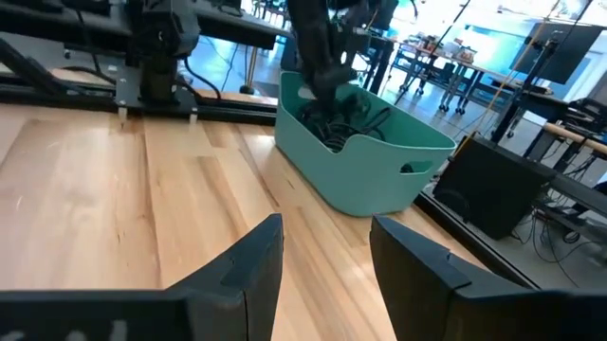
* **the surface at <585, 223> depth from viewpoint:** 2186 mm
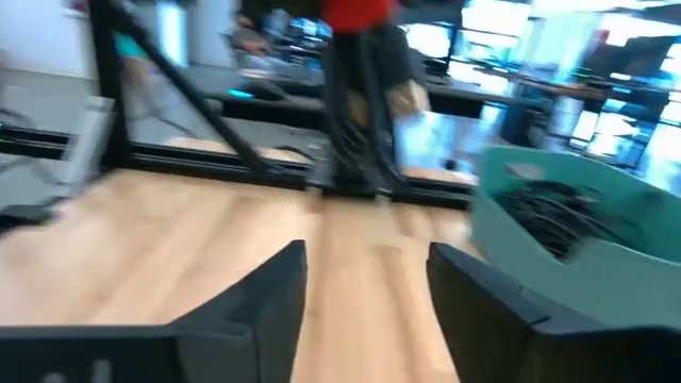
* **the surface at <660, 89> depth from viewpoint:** 3359 mm
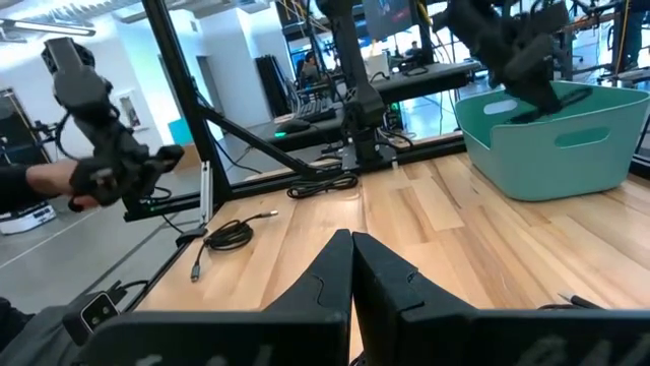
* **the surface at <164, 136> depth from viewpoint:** 4734 mm
